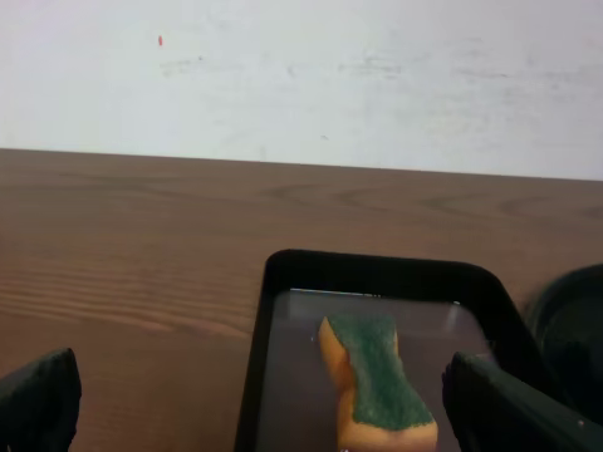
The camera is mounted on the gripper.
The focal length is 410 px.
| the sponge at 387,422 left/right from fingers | 71 mm to the right. |
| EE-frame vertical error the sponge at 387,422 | 128 mm down. |
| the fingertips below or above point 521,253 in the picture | Below. |
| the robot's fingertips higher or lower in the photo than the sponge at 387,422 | Higher. |
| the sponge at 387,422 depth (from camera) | 229 mm. |
